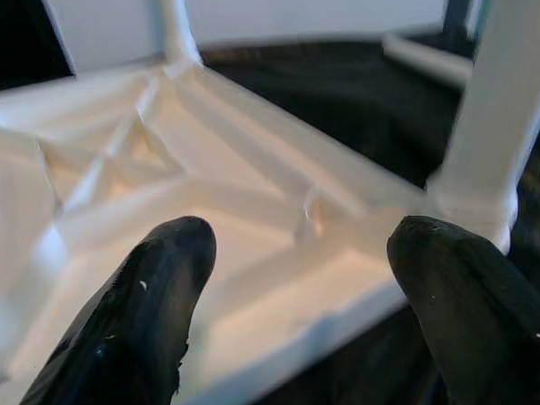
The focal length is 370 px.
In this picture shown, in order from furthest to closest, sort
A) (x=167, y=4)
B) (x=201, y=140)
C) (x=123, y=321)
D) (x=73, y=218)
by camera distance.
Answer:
(x=167, y=4), (x=201, y=140), (x=73, y=218), (x=123, y=321)

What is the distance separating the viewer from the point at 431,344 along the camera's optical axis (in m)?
0.083

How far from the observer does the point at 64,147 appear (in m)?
0.353

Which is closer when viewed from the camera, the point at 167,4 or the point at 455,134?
the point at 455,134

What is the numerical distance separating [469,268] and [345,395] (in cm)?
13.4

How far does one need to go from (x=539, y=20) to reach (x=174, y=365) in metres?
0.179

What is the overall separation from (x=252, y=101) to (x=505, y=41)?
0.291 meters

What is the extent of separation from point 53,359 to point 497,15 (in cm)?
19.8

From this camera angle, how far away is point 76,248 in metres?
0.261

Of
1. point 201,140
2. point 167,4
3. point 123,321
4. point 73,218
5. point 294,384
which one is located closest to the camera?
point 123,321

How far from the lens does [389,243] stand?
10.5cm

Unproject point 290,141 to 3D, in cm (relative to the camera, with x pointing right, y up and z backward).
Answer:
(2.0, 5.8, -34.9)

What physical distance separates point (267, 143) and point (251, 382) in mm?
233

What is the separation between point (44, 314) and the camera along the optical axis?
0.705 feet

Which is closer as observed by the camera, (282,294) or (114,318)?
(114,318)

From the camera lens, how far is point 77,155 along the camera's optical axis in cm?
34.3

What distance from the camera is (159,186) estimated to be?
305 millimetres

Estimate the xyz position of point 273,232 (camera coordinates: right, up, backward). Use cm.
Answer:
(0.3, -2.2, -27.3)

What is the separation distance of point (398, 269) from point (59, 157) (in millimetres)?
339

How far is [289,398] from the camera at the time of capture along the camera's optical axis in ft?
0.583

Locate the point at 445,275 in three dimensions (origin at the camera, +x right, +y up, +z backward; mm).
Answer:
(36, -15, -76)

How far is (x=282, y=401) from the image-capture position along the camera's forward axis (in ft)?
0.578
